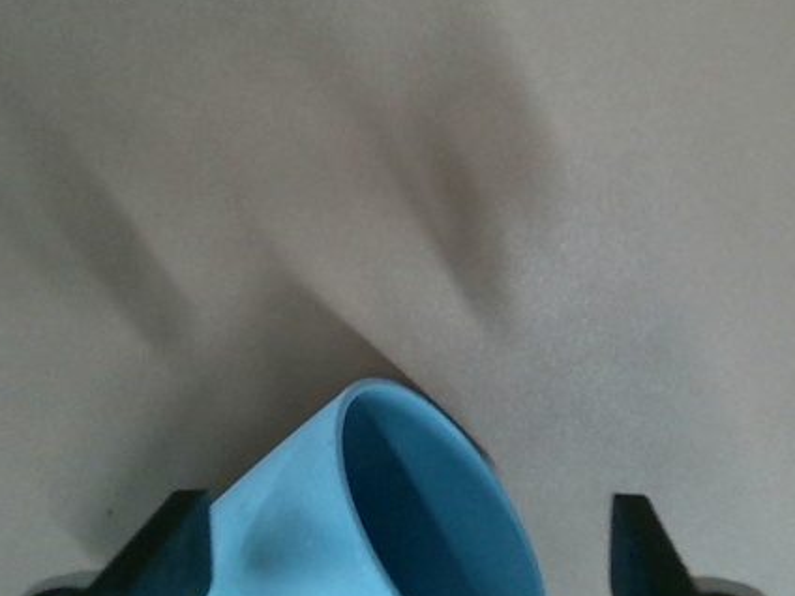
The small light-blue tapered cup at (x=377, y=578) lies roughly 1 inch from the fingertips.
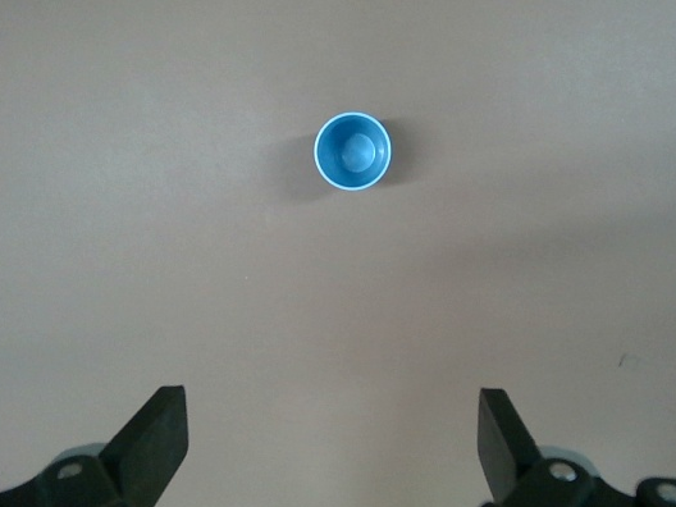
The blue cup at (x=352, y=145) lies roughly 17 inches from the fingertips.
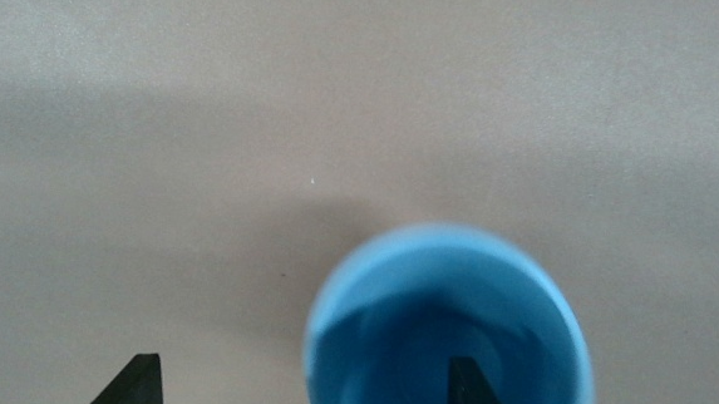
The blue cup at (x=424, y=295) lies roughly 2 inches from the fingertips.
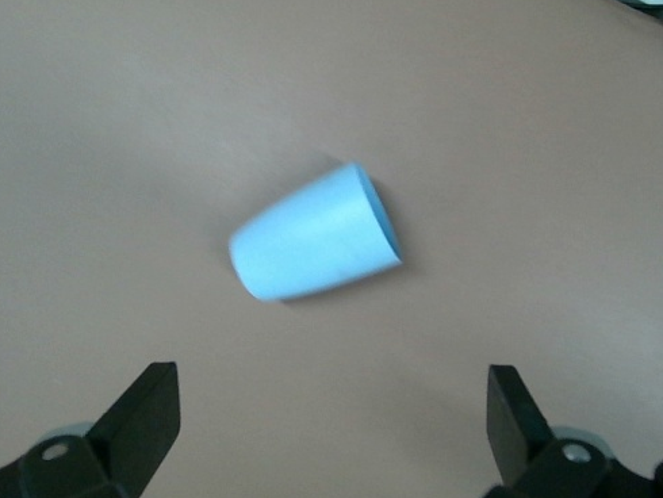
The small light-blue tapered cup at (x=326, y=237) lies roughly 8 inches from the fingertips.
